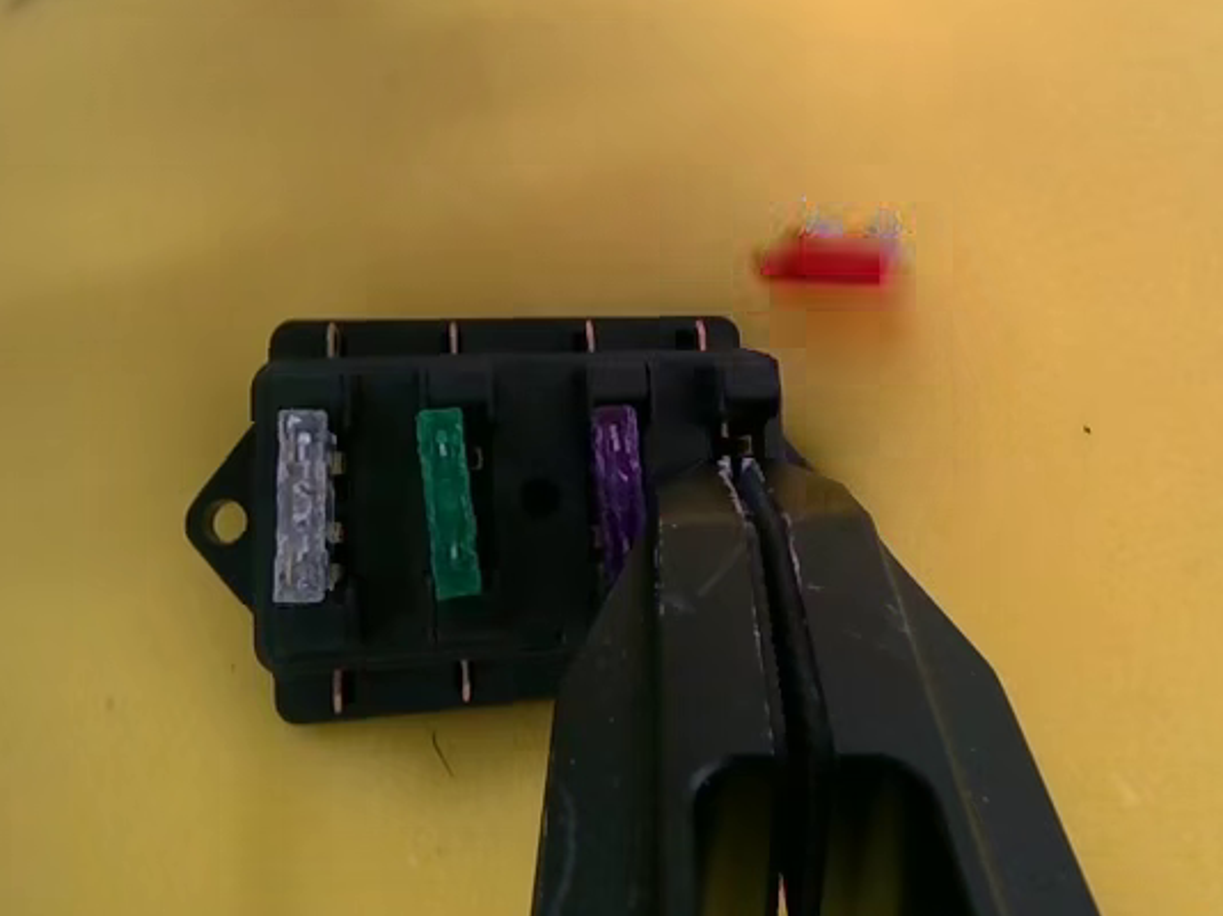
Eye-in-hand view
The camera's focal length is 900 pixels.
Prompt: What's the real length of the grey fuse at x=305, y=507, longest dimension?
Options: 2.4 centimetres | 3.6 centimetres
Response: 2.4 centimetres

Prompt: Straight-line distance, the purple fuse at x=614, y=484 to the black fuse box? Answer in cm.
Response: 1.8 centimetres

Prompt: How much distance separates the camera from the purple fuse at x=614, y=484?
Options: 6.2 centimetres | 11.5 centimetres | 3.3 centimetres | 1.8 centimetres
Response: 11.5 centimetres

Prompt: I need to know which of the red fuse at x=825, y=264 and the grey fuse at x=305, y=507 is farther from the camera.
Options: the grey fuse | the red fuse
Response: the red fuse

